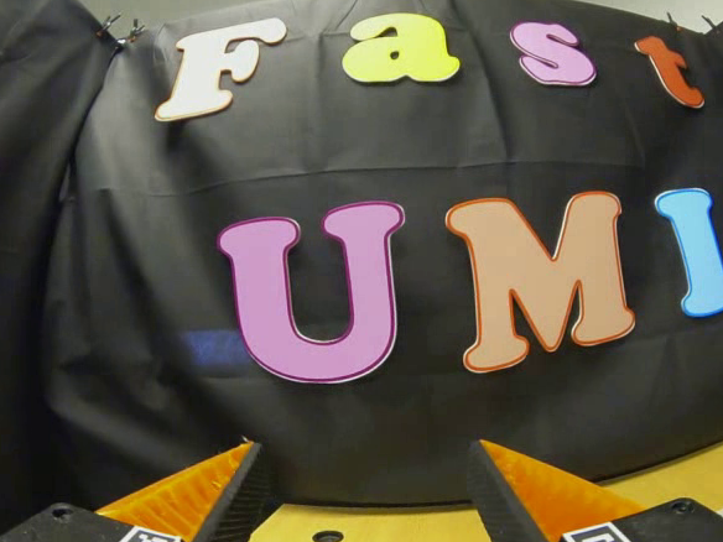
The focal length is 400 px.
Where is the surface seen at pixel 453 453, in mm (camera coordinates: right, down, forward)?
(156, 352, 595)

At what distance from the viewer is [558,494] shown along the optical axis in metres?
0.09

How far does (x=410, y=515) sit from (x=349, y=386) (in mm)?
313

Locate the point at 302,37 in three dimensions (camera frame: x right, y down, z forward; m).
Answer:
(-0.125, -0.556, 0.692)

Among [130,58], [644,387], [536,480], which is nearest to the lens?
[536,480]

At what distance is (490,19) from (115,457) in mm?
1316

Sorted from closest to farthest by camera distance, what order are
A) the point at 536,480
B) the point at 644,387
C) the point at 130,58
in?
the point at 536,480 → the point at 644,387 → the point at 130,58

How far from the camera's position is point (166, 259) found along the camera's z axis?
63.0 centimetres

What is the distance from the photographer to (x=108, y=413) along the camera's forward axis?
596 mm

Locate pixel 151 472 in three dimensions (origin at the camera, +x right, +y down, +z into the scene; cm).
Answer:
(-40.6, 43.7, 59.2)

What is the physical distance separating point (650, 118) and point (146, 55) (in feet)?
3.81

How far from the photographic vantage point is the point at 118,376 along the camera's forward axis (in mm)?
612

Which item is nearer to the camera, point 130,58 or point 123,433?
point 123,433

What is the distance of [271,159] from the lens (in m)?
0.64

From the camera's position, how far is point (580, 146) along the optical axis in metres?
0.63

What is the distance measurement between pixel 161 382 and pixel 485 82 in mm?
873

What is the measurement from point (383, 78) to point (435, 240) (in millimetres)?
379

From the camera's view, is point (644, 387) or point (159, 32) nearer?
point (644, 387)

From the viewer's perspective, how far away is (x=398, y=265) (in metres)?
0.61

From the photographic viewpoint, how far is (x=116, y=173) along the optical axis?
0.65 meters

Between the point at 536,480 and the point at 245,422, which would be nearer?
the point at 536,480

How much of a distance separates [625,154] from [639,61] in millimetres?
353

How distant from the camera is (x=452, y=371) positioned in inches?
23.55
